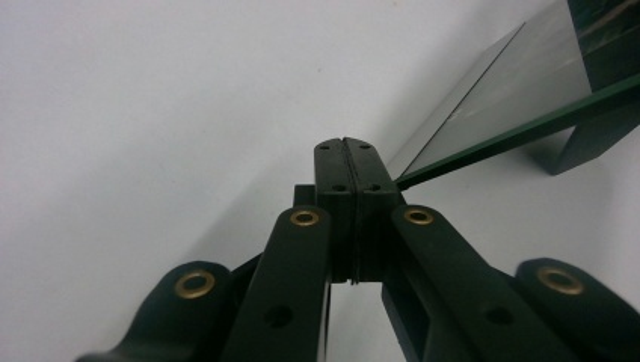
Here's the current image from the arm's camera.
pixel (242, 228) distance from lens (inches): 5.3
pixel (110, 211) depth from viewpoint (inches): 4.9
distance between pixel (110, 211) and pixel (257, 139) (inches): 2.6
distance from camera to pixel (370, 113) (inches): 7.0
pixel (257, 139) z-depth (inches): 6.1
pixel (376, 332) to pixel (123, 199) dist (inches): 4.4
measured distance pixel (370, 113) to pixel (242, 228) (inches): 3.7
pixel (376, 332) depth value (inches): 5.0
